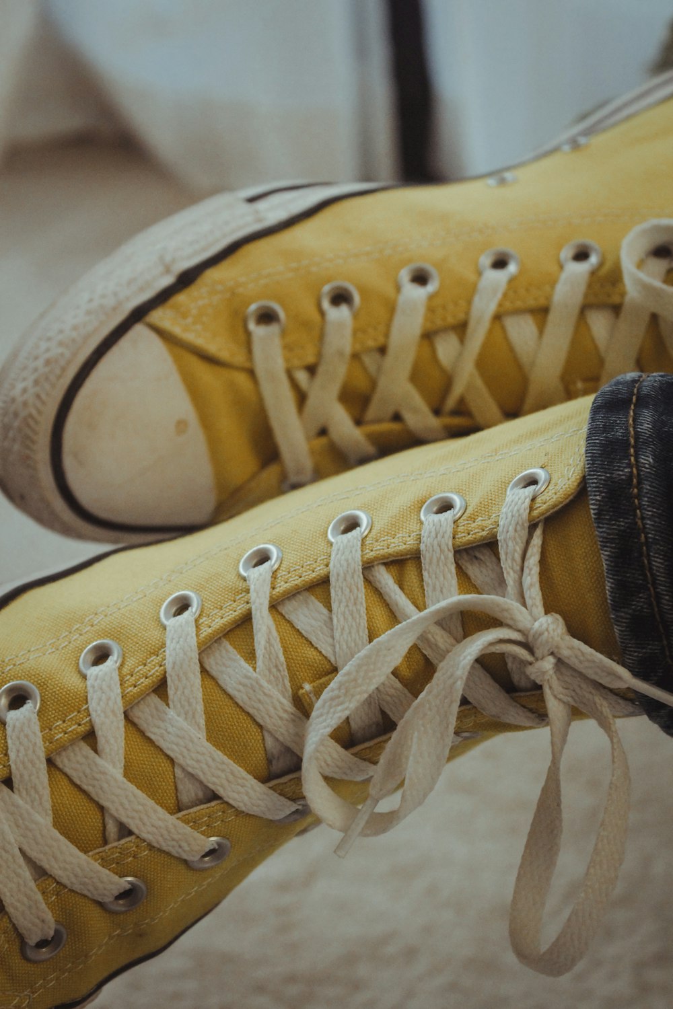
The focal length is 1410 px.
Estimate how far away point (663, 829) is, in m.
0.463
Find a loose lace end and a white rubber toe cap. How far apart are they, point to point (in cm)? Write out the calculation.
Loose lace end: at (355, 829), depth ≈ 38.7 cm
White rubber toe cap: at (138, 440), depth ≈ 46.6 cm
Offset across the image ≈ 13.1 cm
Depth offset = 46.6 − 38.7 = 7.9 cm
Straight-line distance = √(offset across the image² + depth offset²) = √(13.1² + 7.9²) = 15.3 cm
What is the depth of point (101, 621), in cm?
41.9
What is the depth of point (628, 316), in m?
0.460
